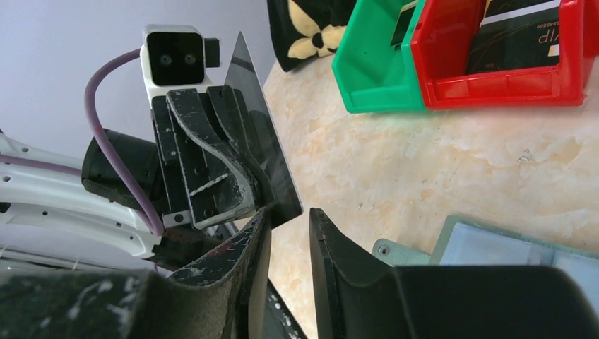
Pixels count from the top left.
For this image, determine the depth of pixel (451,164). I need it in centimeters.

About 28.9 centimeters.

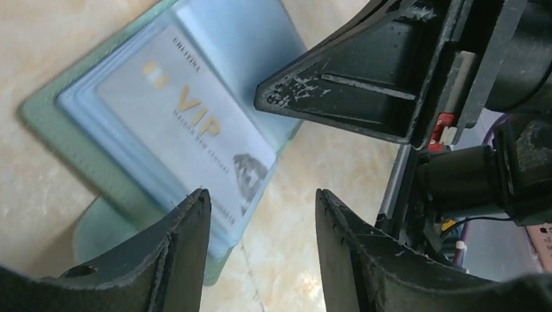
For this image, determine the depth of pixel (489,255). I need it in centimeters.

About 51.7 centimeters.

